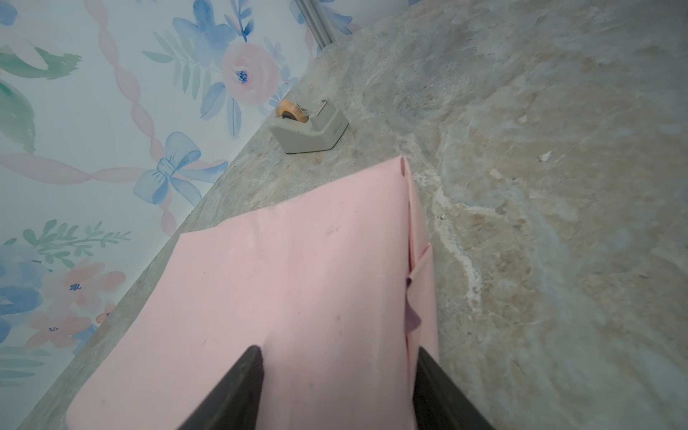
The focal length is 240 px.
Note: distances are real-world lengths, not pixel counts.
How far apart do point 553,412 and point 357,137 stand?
0.280 metres

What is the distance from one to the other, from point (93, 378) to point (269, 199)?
9.22 inches

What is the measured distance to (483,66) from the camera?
254 millimetres

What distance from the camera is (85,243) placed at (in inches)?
16.41

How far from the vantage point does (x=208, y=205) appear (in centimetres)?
45.6

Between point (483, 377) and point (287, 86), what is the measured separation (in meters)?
0.687

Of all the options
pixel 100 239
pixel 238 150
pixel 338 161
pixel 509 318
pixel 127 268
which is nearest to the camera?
pixel 509 318

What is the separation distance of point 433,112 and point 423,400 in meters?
0.251

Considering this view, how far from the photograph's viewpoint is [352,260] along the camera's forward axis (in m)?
0.096

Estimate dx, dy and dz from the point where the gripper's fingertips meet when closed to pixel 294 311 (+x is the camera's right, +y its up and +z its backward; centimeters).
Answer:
(-1.7, 1.5, -0.7)

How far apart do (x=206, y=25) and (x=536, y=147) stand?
62.0cm

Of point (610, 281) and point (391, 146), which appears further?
point (391, 146)

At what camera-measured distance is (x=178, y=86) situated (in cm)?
48.0

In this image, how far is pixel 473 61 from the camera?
0.877 ft

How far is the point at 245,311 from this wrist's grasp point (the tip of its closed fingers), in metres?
0.053

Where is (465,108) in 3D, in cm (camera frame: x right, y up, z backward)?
(12.3, 10.1, -23.2)

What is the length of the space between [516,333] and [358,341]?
97mm

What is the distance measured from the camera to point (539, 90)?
0.199 metres

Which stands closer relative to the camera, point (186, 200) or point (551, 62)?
point (551, 62)

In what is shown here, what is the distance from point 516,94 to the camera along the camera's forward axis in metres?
0.209

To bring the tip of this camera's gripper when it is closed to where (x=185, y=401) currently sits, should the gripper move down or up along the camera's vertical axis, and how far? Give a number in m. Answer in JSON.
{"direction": "down", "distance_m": 0.026}

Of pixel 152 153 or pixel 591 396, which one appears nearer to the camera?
pixel 591 396

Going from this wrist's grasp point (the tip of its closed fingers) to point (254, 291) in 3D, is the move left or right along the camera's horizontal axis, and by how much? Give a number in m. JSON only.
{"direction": "left", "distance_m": 0.043}

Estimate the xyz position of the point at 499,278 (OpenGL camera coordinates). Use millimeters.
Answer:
(94, -32, -140)

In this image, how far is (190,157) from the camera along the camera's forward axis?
1.665 feet

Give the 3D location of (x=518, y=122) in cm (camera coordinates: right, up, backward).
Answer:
(14.4, 7.4, -19.3)

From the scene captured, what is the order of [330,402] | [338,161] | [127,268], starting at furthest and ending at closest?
[127,268]
[338,161]
[330,402]
